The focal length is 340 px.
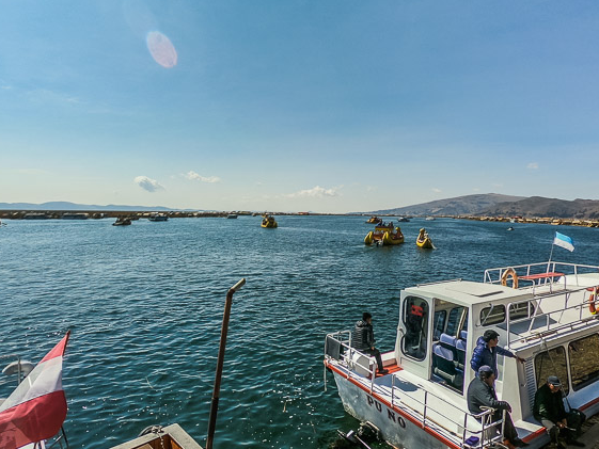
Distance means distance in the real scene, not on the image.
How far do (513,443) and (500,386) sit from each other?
4.31 ft

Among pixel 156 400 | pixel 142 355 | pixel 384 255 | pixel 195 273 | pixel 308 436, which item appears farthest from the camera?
pixel 384 255

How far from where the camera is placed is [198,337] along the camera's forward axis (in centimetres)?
1988

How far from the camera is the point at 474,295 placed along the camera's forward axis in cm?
960

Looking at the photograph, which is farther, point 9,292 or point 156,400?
point 9,292

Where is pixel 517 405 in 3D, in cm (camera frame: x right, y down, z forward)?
(567, 470, 865)

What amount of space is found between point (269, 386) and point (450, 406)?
748 cm

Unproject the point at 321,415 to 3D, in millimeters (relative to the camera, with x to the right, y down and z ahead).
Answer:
(888, 6757, 12469)

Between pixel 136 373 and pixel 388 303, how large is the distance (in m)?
17.5

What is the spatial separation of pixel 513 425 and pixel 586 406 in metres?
3.05

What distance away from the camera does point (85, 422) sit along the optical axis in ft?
41.4

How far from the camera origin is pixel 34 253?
174 feet

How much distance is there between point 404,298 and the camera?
1125 cm

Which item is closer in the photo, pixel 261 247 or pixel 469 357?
pixel 469 357

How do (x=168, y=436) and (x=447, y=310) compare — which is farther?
(x=447, y=310)

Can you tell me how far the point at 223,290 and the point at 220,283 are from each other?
3512 mm

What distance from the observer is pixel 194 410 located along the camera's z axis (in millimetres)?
13134

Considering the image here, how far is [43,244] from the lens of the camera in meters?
63.3

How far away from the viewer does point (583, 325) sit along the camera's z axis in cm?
1025

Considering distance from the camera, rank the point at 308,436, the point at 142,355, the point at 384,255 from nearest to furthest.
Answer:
the point at 308,436 → the point at 142,355 → the point at 384,255

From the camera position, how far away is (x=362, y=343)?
1141cm

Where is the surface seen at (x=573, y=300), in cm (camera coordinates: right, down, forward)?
(1091, 303, 1285)

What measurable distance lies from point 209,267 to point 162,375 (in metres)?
27.8
